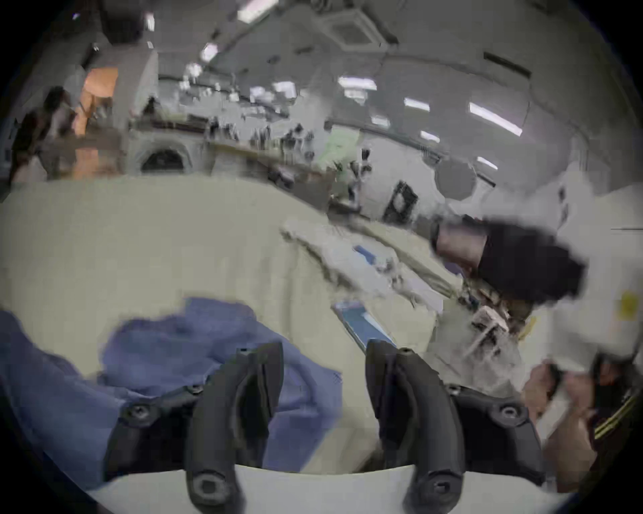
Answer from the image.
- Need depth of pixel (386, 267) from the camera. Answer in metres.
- Around 0.593 metres.
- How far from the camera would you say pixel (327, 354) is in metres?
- About 0.280 metres.
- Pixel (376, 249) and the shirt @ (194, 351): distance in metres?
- That's roughly 0.589 metres.
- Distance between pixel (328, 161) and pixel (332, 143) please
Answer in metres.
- Around 0.637 metres, point to point.
